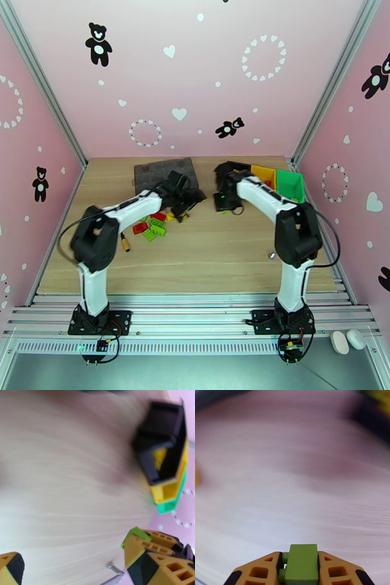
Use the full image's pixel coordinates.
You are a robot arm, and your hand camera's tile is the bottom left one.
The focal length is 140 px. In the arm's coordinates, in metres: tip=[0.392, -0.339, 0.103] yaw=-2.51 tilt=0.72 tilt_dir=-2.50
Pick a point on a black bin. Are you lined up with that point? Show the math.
Black bin: pixel (163, 416)
Where the gripper would land, going straight down: (30, 509)
Gap right in the image ≈ 0.238 m
Gap up in the image ≈ 0.128 m
Image right, in the arm's axes = (cos(yaw), sin(yaw)) = (cos(-2.51), sin(-2.51)) = (-0.807, -0.590)
Image up, in the arm's axes = (-sin(yaw), cos(yaw)) = (0.590, -0.807)
Move = gap right * image right + gap up * image up = 0.238 * (-0.807, -0.590) + 0.128 * (0.590, -0.807) = (-0.117, -0.244) m
Target = tip + move = (0.392, -0.339) + (-0.117, -0.244) = (0.275, -0.583) m
Length of the move = sqrt((-0.117)^2 + (-0.244)^2) = 0.271 m
Lined up (within 0.02 m)? 0.271 >= 0.02, so no
